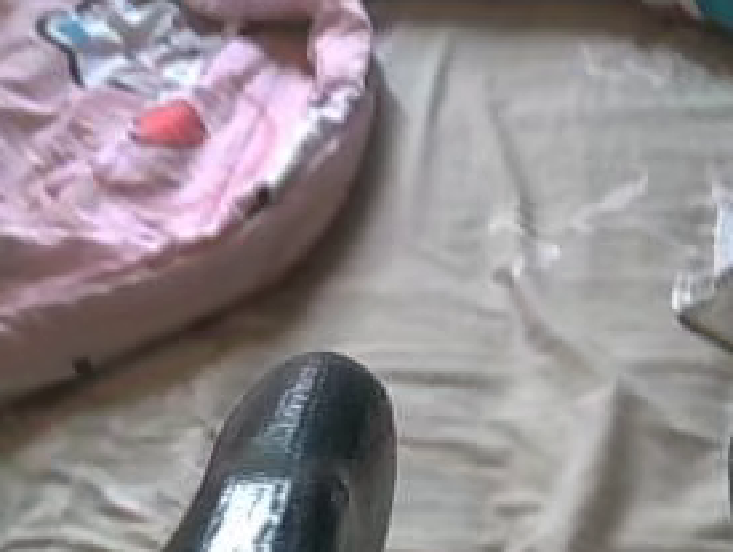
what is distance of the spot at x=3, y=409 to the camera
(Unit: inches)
That's 27.7 inches.
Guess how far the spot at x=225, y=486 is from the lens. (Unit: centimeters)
Estimated at 7.5 centimeters.
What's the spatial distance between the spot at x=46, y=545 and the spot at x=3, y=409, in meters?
Estimated: 0.126 meters.
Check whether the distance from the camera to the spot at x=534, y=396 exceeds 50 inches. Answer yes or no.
no
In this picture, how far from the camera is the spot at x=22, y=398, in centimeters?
70.8 centimeters or so.
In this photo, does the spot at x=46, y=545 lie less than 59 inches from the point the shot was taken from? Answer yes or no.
yes
